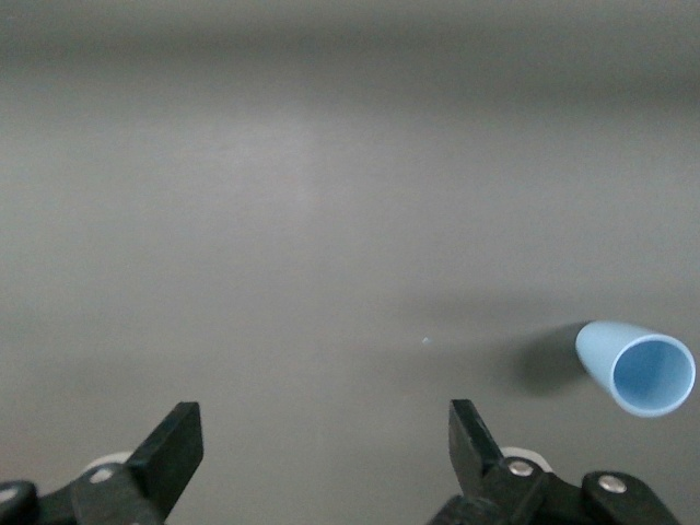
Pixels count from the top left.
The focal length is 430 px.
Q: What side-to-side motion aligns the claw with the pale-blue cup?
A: 32.4 centimeters to the right
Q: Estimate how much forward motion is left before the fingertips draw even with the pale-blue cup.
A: about 27.4 centimeters
